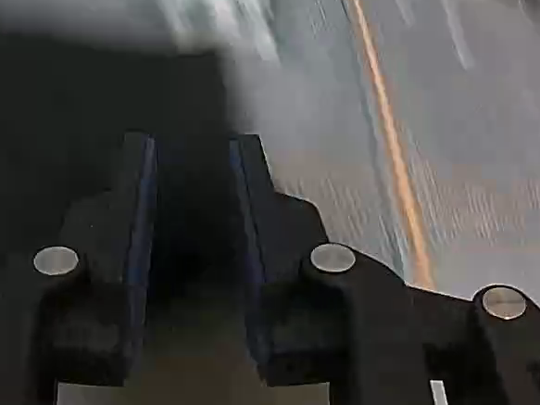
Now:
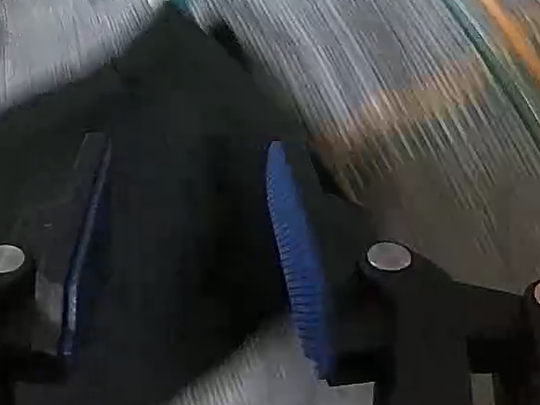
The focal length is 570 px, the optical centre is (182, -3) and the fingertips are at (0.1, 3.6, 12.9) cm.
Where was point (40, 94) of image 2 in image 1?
[51, 35]
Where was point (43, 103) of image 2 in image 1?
[52, 40]
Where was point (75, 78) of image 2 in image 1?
[87, 40]
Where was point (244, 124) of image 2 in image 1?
[217, 145]
